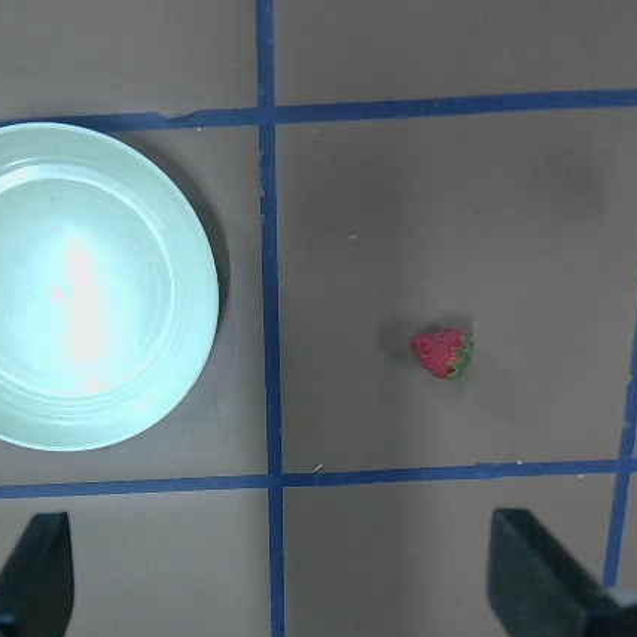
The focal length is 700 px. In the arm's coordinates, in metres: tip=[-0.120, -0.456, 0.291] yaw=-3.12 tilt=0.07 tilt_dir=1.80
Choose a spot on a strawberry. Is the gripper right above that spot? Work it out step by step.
Strawberry: pixel (444, 350)
Going straight down, the gripper lands at: (251, 292)
Gap right in the picture ≈ 0.117 m
Gap up in the picture ≈ -0.034 m
Picture right, in the arm's axes = (cos(yaw), sin(yaw)) = (cos(-3.12), sin(-3.12)) = (-1.000, -0.022)
Picture up, in the arm's axes = (-sin(yaw), cos(yaw)) = (0.022, -1.000)
Move = gap right × picture right + gap up × picture up = 0.117 × (-1.000, -0.022) + (-0.034) × (0.022, -1.000) = (-0.118, 0.031) m
Target = tip + move = (-0.120, -0.456) + (-0.118, 0.031) = (-0.238, -0.425) m
Length of the move = √((-0.118)² + 0.031²) = 0.122 m
Lined up (within 0.02 m)? 0.122 ≥ 0.02, so no
